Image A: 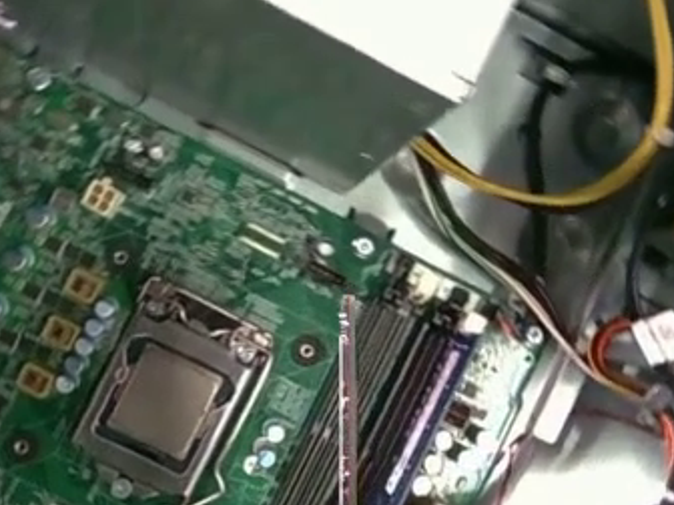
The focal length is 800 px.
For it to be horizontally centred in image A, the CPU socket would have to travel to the right.
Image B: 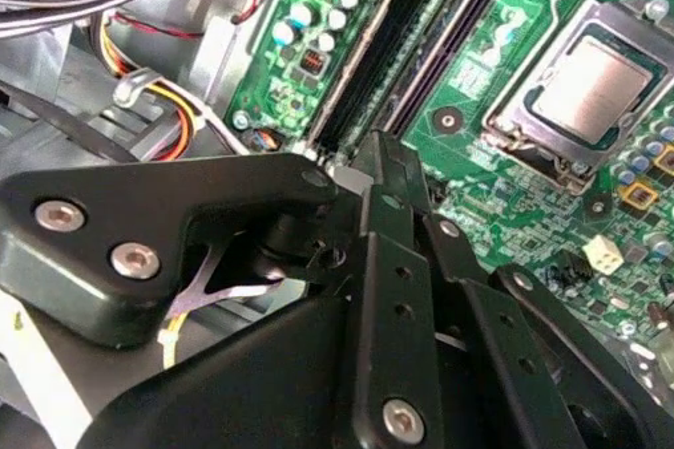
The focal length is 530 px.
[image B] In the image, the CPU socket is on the right.
